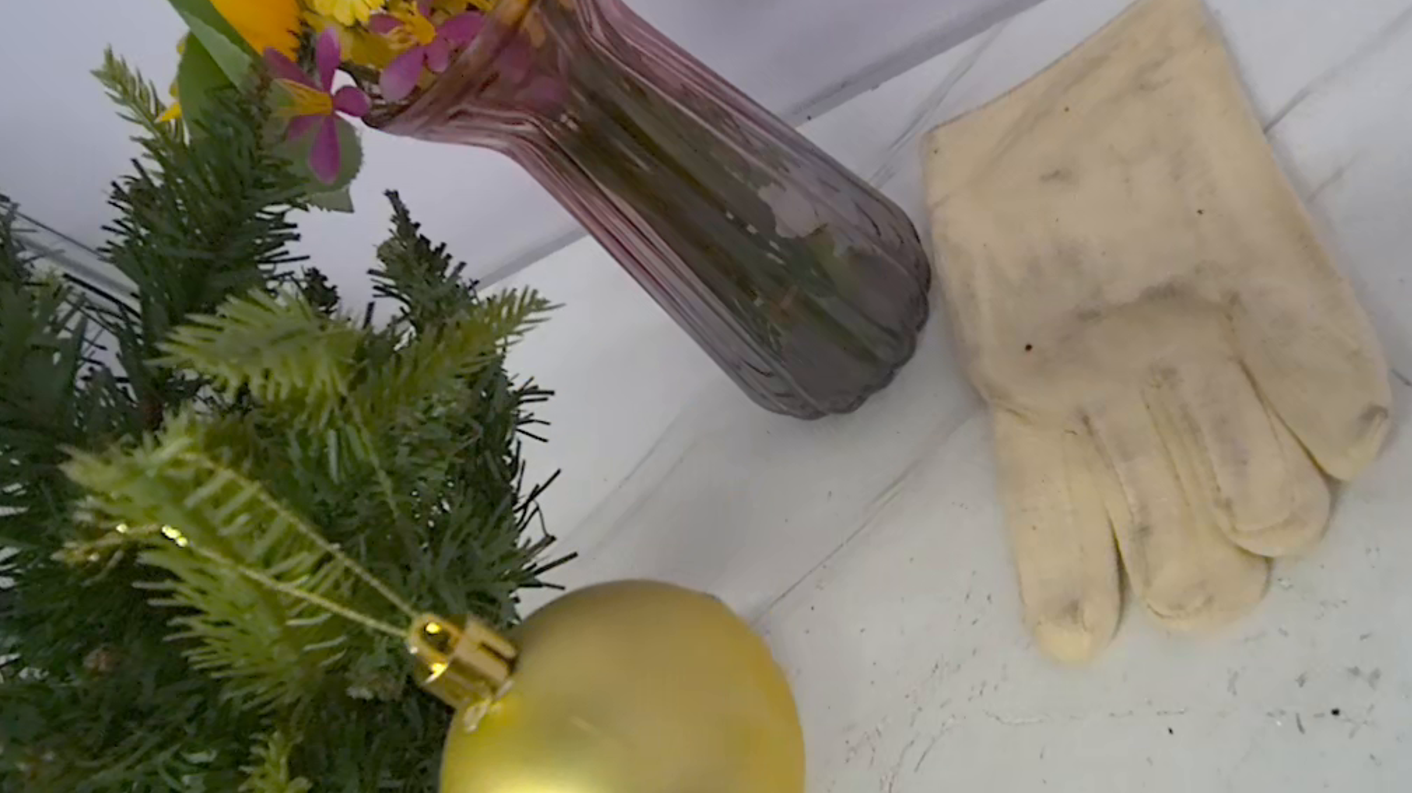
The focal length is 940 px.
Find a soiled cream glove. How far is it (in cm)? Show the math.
Position in the image: (1172, 360)
Edges: (964, 362), (1335, 266)
Apparent size = √((1335 − 964)² + (362 − 266)²) = 383 px
Physical size ≈ 13.4 cm
Distance = focal length × physical size ÷ apparent size = 940 × 13.4 ÷ 383 = 32.9 cm
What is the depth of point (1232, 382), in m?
0.312
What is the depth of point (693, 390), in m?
0.501
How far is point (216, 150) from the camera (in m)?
0.229
